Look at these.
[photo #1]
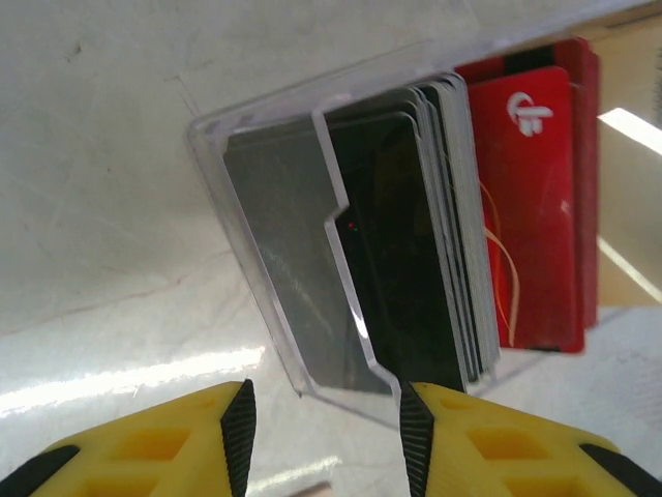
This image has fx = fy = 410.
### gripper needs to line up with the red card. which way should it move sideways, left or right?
right

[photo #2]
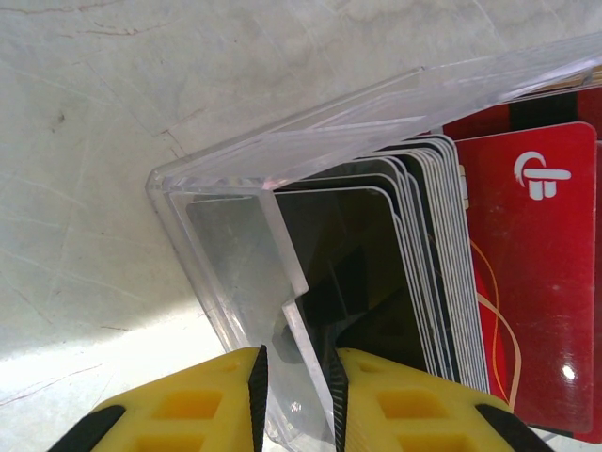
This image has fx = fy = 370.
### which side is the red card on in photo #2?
right

